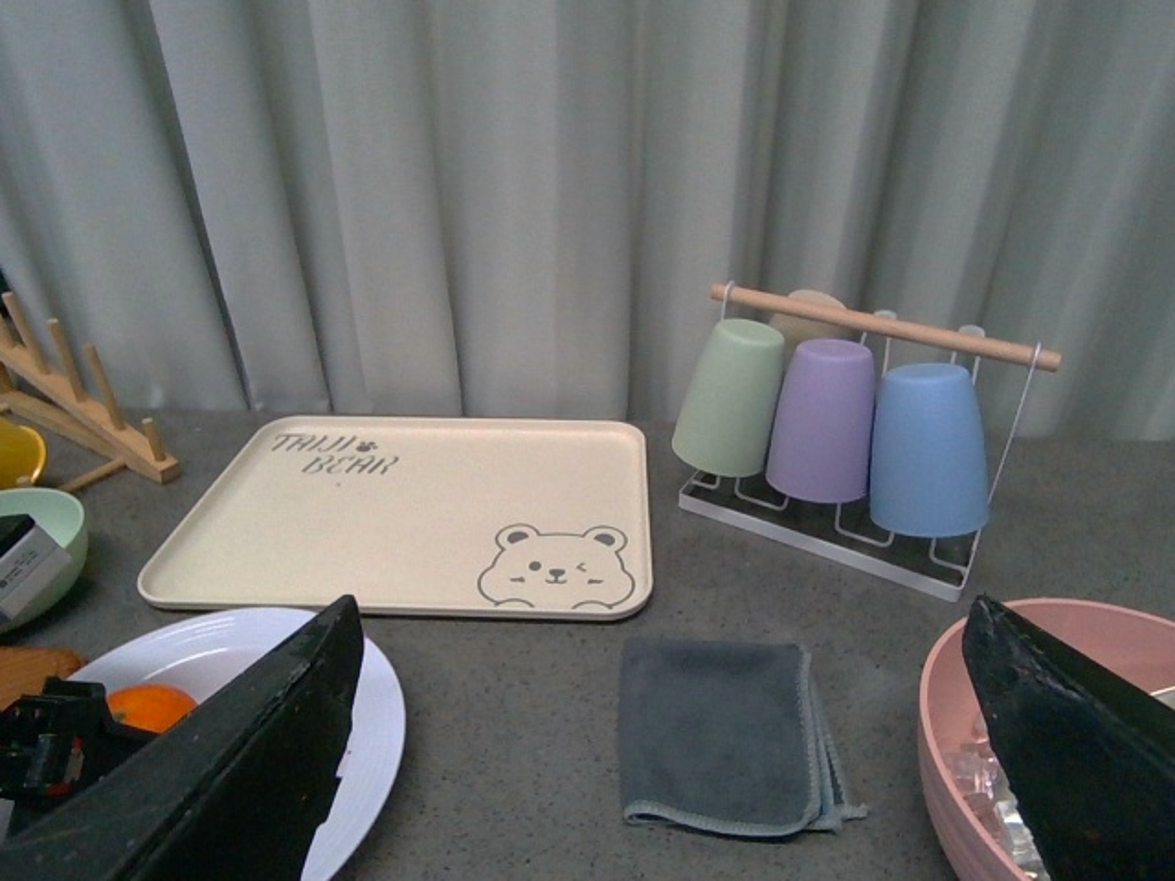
### How far into the scene is the plate located at (193,656), counting from the camera? [millimetres] Format: JSON
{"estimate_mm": 451}

### Judging from the image, how far is the grey cloth located at (727,753) from the cup rack located at (838,533)? [millimetres] Format: JSON
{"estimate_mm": 245}

### Which has the larger depth value, the grey cloth located at (727,753) or the cup rack located at (838,533)? Format: JSON
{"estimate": "cup rack"}

### Planning a pinch grasp on the grey cloth located at (727,753): how wide is it? [millimetres] Format: JSON
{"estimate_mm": 123}

